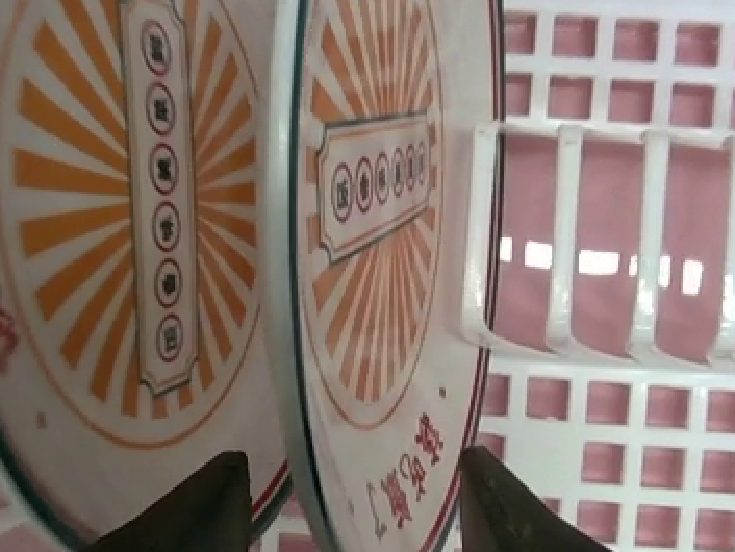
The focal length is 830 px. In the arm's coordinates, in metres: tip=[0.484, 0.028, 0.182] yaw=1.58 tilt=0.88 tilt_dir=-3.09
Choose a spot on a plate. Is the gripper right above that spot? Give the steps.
Plate: at (386, 42)
Where the gripper would land: (354, 466)
Offset right in the image ≈ 0.005 m
Offset up in the image ≈ 0.088 m
Image right, in the arm's axes = (cos(yaw), sin(yaw)) = (cos(1.58), sin(1.58)) = (-0.009, 1.000)
Image up, in the arm's axes = (-sin(yaw), cos(yaw)) = (-1.000, -0.009)
Move = offset right × image right + offset up × image up = 0.005 × (-0.009, 1.000) + 0.088 × (-1.000, -0.009) = (-0.088, 0.004) m
Target = tip + move = (0.484, 0.028) + (-0.088, 0.004) = (0.396, 0.032) m
Length of the move = √((-0.088)² + 0.004²) = 0.088 m
Lined up (within 0.02 m)? 0.088 ≥ 0.02, so no
